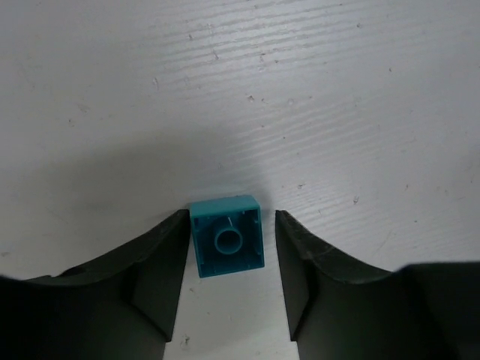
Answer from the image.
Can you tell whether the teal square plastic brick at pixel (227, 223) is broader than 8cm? No
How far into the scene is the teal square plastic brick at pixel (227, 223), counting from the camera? 13.7cm
